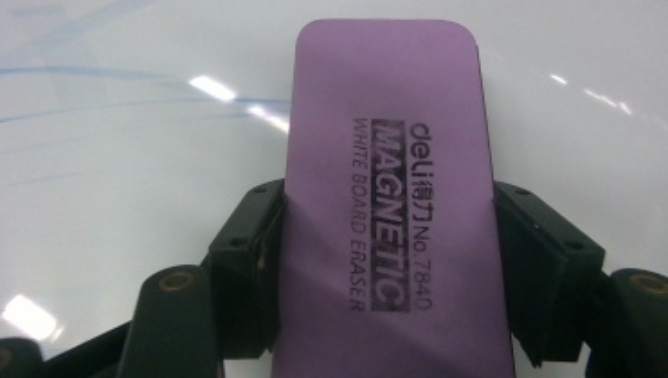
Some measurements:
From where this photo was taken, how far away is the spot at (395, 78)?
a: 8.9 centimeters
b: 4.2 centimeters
a: 8.9 centimeters
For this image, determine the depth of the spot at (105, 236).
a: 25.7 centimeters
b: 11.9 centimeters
b: 11.9 centimeters
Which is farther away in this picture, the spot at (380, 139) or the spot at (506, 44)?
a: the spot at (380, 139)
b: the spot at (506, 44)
b: the spot at (506, 44)
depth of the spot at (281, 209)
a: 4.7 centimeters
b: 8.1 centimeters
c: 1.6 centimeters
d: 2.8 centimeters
b: 8.1 centimeters
